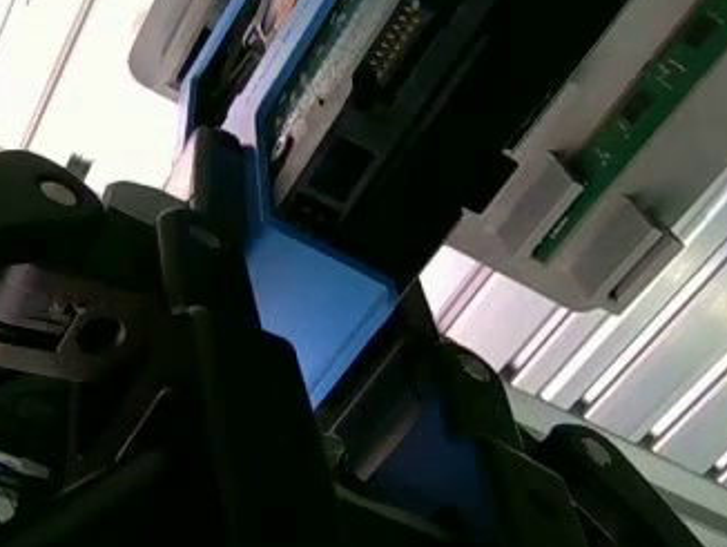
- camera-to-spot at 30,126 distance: 307 millimetres.
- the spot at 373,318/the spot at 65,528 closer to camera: The spot at 65,528.
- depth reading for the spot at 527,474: 103 millimetres.
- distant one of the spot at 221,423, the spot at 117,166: The spot at 117,166.
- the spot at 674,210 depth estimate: 349 millimetres.
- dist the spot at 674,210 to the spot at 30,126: 240 millimetres.
